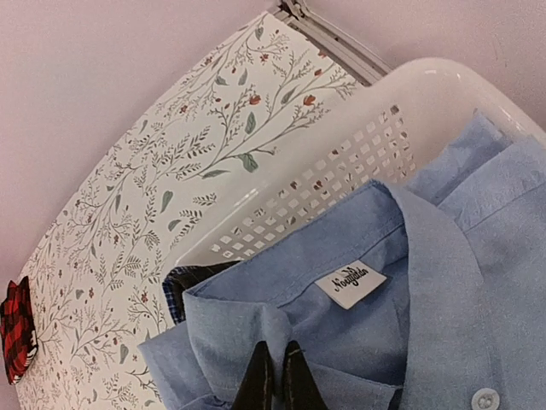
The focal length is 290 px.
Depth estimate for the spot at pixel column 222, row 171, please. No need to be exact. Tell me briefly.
It's roughly 34 centimetres from the lens.
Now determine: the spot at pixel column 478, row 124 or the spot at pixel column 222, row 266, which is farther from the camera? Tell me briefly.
The spot at pixel column 222, row 266 is farther.
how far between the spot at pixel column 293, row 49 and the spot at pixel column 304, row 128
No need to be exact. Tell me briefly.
It comes to 13 centimetres.
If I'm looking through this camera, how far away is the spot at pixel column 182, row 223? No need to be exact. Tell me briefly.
Somewhere near 34 centimetres.
